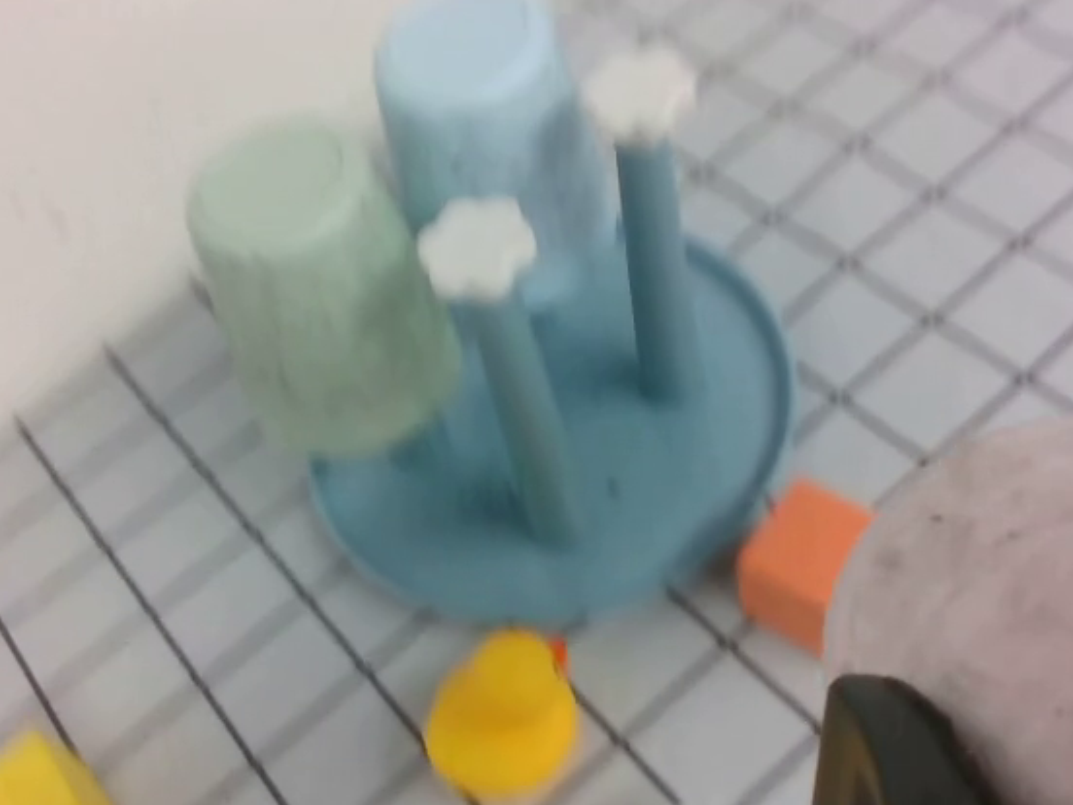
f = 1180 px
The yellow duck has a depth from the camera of 376 mm.
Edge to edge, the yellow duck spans 50 mm.
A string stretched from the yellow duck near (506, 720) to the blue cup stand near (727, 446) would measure 139 mm.
